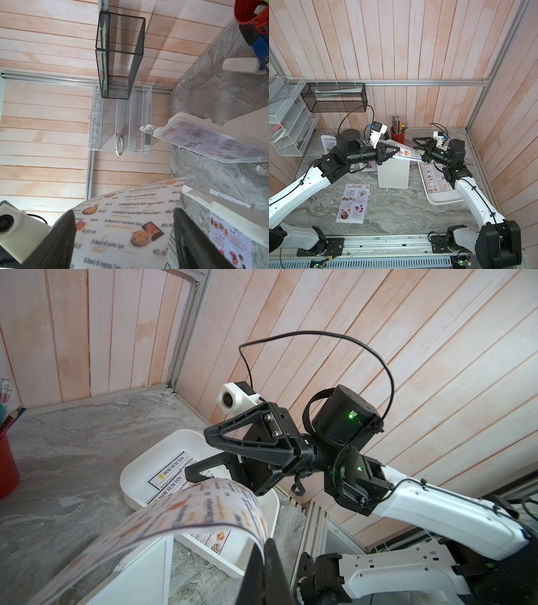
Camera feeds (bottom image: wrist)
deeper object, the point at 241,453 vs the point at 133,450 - The point at 133,450.
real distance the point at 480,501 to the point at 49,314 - 32.5 in.
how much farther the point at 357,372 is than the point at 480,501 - 10.0 in.
